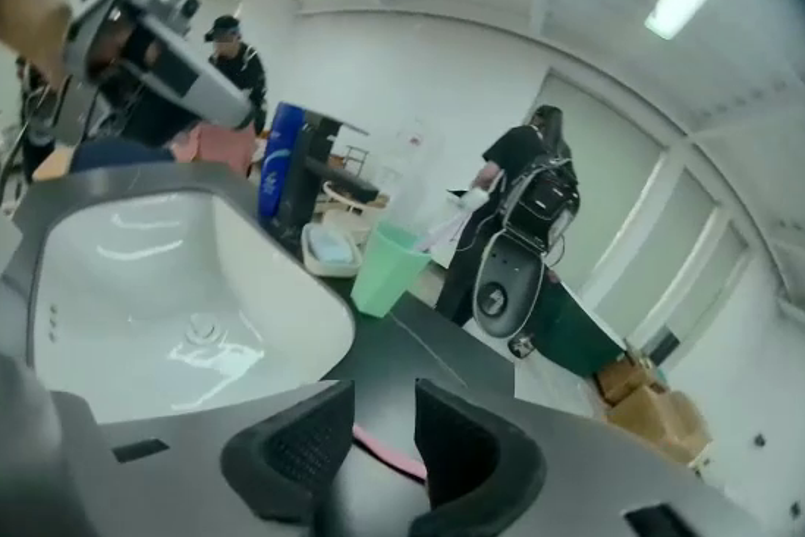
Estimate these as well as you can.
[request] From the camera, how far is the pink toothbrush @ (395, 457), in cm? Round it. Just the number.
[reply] 13
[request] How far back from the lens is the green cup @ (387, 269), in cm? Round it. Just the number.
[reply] 21
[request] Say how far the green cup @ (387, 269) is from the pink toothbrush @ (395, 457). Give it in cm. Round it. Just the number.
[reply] 16
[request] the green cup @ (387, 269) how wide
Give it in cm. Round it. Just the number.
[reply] 6
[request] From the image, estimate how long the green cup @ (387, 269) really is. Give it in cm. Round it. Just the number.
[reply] 11
